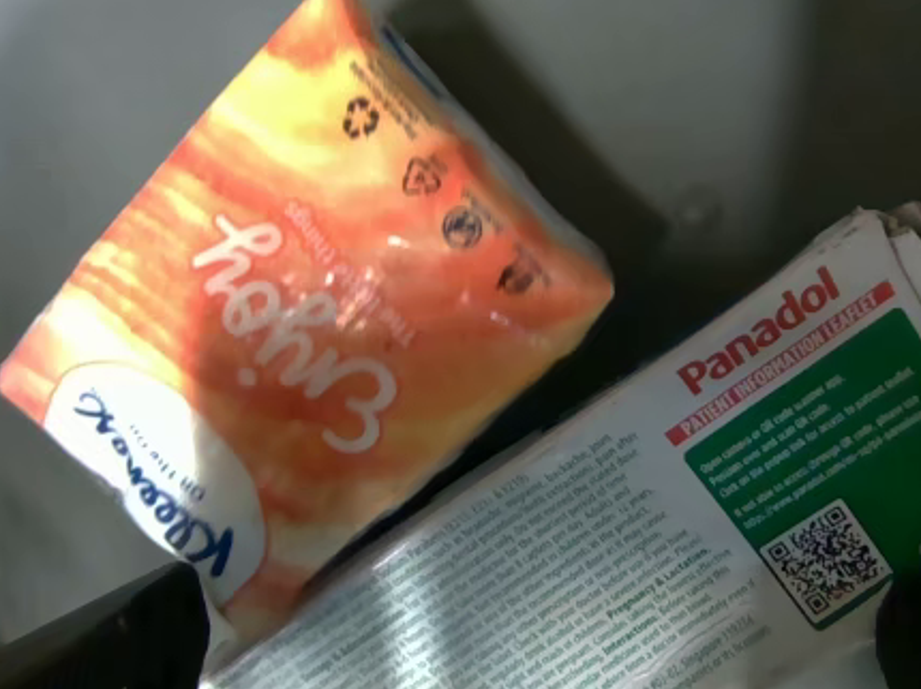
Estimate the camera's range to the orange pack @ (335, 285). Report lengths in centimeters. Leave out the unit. 8.3
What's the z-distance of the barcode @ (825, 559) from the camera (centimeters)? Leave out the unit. 9.2
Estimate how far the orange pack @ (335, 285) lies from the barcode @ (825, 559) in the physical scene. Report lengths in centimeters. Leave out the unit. 7.2
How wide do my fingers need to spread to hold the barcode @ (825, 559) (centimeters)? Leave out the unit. 1.3
